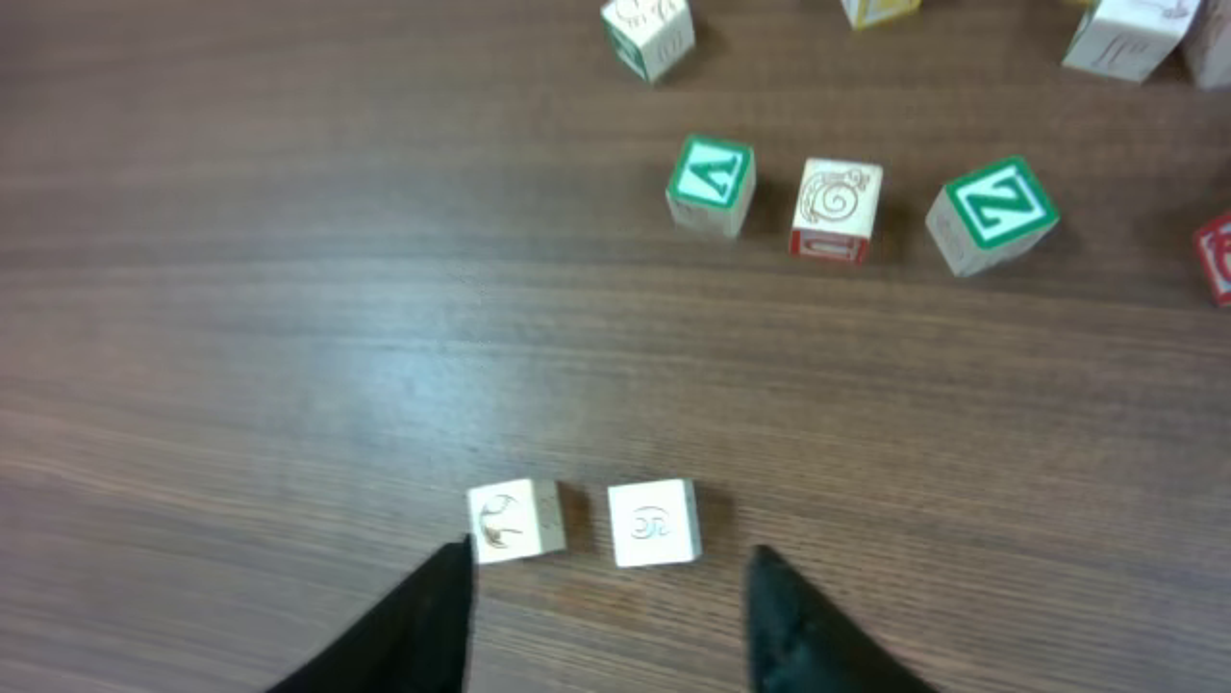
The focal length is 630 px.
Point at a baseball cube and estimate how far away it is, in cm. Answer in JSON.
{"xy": [514, 507], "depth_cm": 25.1}
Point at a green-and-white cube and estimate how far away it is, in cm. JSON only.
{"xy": [993, 214], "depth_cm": 22.9}
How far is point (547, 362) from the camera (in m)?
0.294
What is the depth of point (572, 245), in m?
0.304
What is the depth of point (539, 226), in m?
0.311
